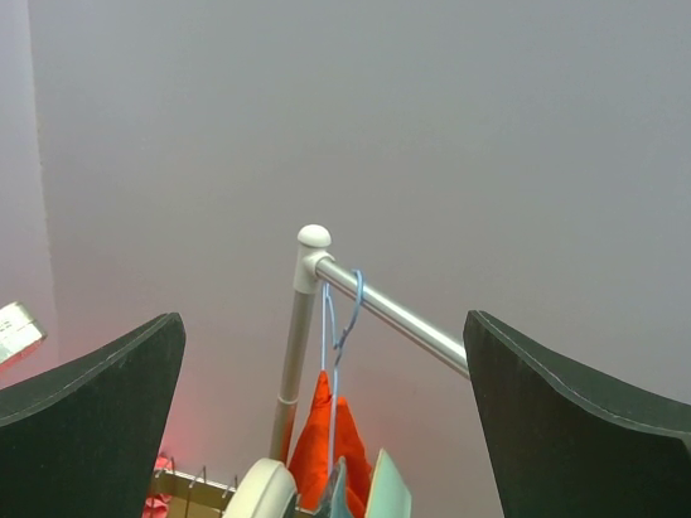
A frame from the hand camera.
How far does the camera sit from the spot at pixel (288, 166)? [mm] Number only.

642

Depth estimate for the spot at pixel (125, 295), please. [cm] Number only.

81.0

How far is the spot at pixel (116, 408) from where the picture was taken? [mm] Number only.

106

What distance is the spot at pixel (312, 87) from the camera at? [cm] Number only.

59.9

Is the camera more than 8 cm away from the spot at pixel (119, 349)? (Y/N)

Y

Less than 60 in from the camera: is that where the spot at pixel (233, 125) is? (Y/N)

Y

